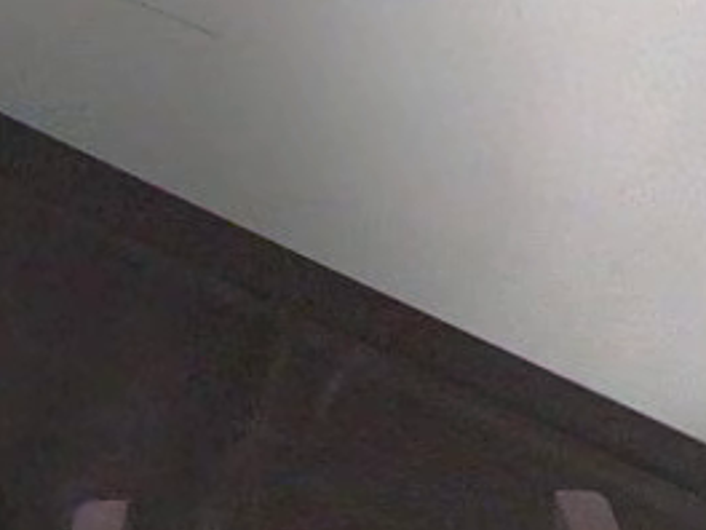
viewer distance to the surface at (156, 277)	0.38 metres
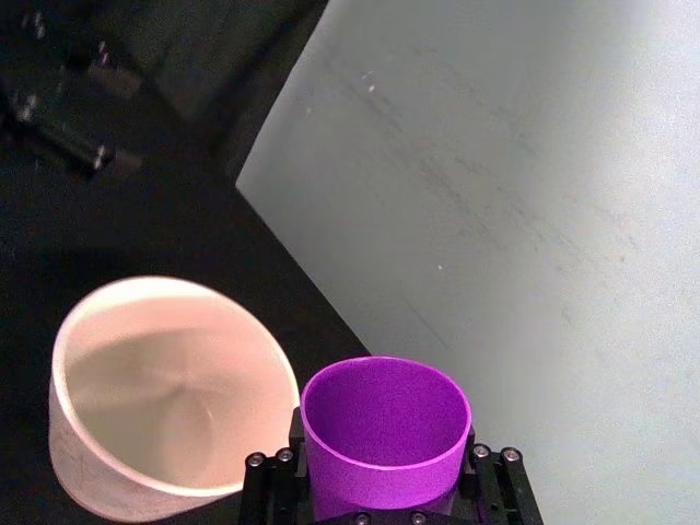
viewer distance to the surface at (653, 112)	0.59 metres
